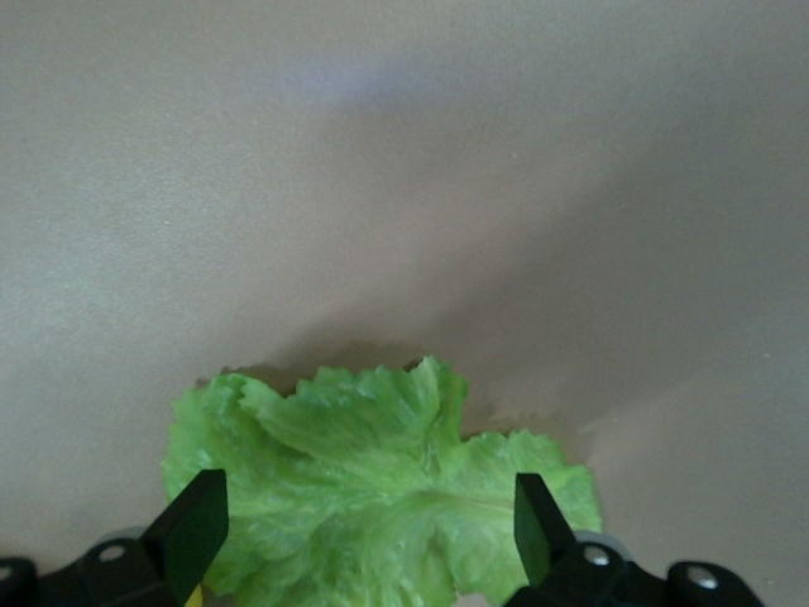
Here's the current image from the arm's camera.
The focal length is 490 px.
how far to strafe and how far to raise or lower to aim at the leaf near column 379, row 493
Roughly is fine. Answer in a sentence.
You'd go 0 centimeters right and 1 centimeter down.

